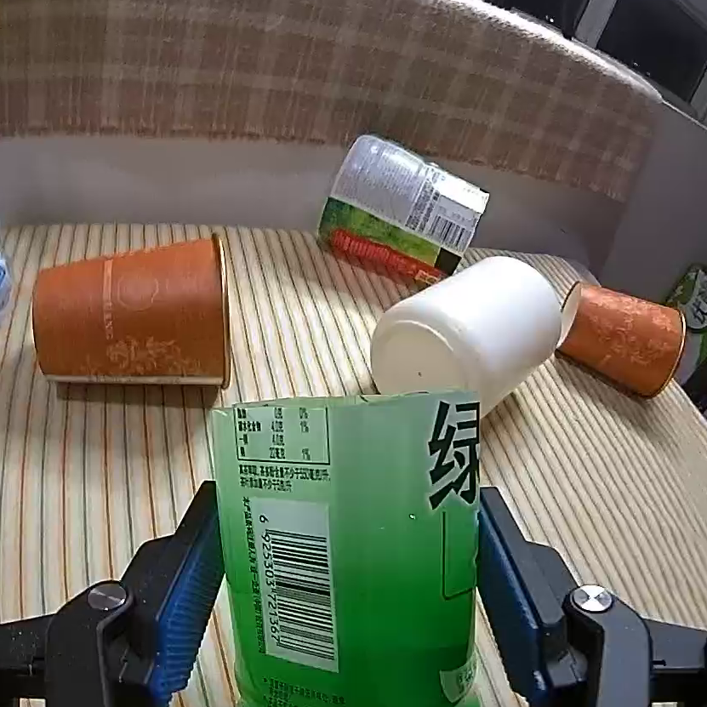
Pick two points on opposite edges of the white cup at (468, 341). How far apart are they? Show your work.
True size ≈ 6.6 cm
Endpoints: (423, 291), (511, 390)
Size in pixels = √((511 - 423)² + (390 - 291)²) = 132 px
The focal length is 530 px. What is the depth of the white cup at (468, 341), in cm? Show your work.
Distance from the camera = focal length × true size / size in pixels = 530 × 6.6 / 132 = 26.5 cm
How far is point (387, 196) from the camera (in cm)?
32.0
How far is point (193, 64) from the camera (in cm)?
27.8
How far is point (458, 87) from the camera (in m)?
0.350
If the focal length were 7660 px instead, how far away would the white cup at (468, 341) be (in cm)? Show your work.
Distance from the camera = focal length × true size / size in pixels = 7660 × 6.6 / 132 = 383.0 cm
